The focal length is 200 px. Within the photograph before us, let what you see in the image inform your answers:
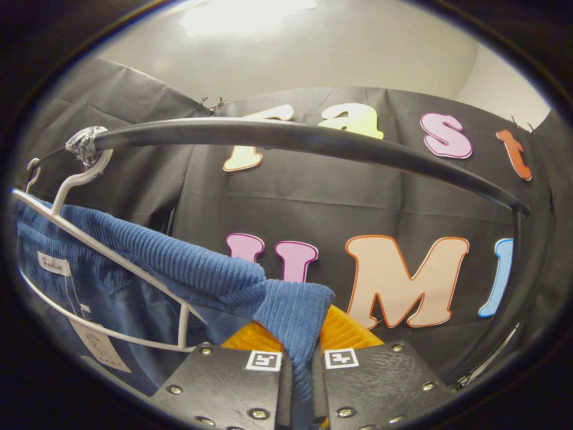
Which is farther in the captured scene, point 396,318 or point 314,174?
point 314,174

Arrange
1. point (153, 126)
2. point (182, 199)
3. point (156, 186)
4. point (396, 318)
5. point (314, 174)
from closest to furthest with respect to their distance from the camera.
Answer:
point (153, 126) < point (396, 318) < point (314, 174) < point (156, 186) < point (182, 199)

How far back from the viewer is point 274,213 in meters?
0.55

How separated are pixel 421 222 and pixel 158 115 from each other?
1.10m

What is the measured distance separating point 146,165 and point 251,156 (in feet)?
1.46

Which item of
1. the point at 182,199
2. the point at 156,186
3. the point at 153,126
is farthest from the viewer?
the point at 182,199

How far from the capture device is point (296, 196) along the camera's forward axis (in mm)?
540

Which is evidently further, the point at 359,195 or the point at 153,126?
the point at 359,195

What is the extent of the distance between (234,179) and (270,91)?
66.8cm

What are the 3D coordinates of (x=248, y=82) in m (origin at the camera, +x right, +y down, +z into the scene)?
(-0.239, -0.878, 0.844)

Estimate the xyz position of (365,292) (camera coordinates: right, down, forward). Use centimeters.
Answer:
(19.2, 21.7, 40.2)

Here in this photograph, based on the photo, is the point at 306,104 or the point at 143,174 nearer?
the point at 143,174

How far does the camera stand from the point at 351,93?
616mm

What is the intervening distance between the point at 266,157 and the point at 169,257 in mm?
572

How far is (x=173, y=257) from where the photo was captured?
0.12 meters

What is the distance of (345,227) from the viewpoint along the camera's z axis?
0.47 metres

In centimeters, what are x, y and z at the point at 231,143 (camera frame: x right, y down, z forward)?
(-2.9, -4.2, 9.0)

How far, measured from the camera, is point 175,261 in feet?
0.40

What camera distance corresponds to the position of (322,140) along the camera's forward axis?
0.09 m

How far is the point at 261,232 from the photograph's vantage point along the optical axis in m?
0.54

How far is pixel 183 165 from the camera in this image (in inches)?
30.11

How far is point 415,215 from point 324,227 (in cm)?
24.8

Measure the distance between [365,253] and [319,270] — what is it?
12.6 centimetres
